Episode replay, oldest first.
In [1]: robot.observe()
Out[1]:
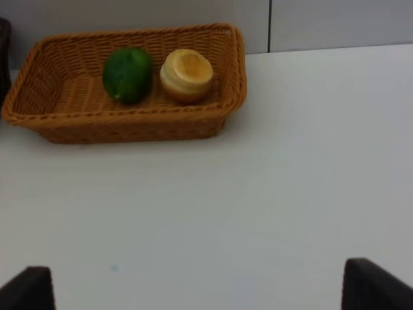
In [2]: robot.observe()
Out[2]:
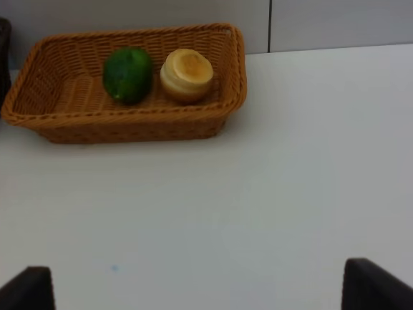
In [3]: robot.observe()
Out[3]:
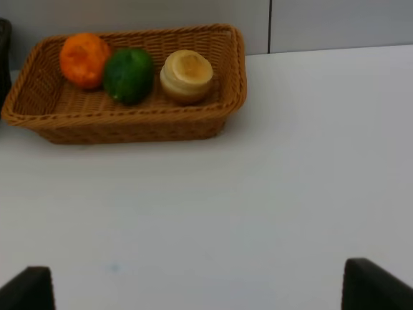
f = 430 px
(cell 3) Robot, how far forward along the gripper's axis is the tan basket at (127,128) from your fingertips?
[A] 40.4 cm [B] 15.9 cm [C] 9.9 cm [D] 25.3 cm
[A]
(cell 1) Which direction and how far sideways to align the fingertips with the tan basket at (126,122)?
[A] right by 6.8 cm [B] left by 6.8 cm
[B]
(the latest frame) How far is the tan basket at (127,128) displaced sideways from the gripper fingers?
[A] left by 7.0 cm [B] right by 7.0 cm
[A]
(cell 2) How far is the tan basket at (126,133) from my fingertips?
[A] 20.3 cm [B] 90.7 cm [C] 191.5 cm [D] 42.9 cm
[D]
